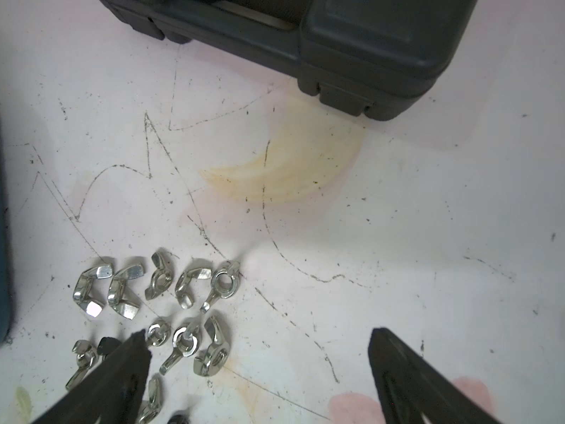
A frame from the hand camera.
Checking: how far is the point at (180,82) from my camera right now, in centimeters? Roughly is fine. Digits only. 18
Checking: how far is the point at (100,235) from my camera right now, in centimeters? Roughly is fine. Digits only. 18
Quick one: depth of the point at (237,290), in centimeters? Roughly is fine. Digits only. 17
